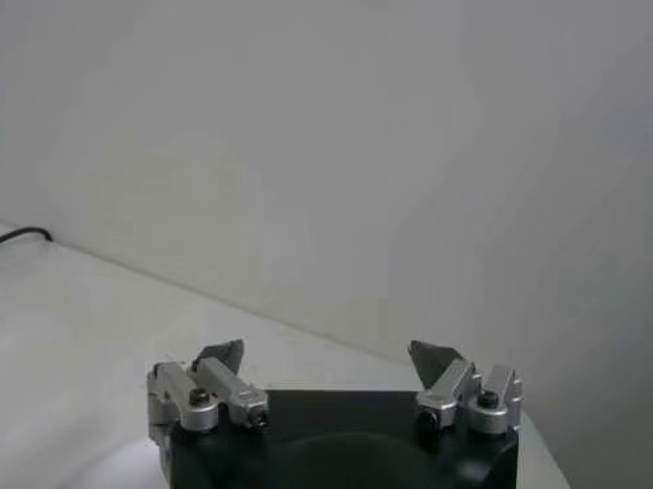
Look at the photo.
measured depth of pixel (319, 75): 48.4 cm
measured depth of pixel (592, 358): 51.6 cm
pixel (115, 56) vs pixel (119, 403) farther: pixel (115, 56)
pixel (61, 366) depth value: 34.1 cm
